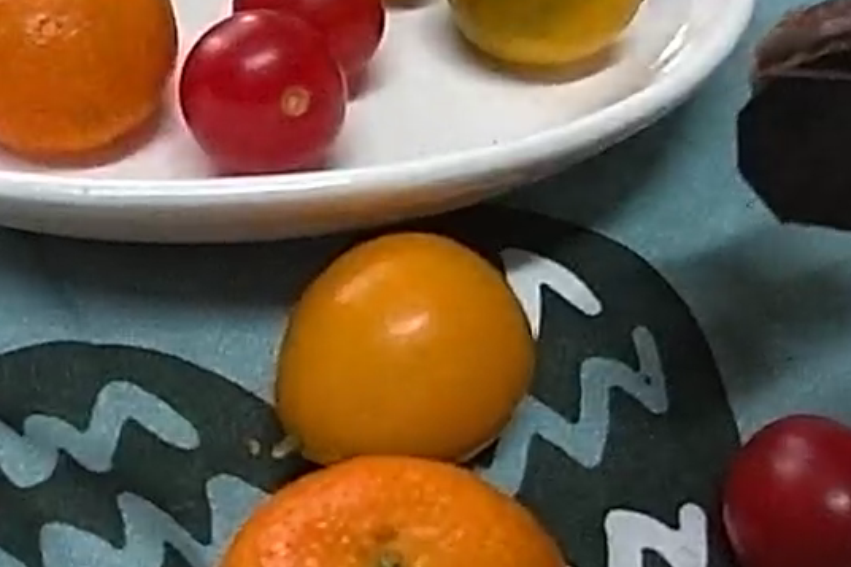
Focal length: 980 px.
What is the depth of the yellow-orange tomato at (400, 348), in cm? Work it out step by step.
Real span: about 3.7 cm
Opposite edges: (279, 351), (534, 345)
Span in pixels = sqrt((534 - 279)^2 + (351 - 345)^2) = 255 px
Depth = focal length * real span / span in pixels = 980 * 3.7 / 255 = 14.2 cm
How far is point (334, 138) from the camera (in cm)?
17.0
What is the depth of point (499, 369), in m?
0.137
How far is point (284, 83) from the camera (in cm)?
15.9
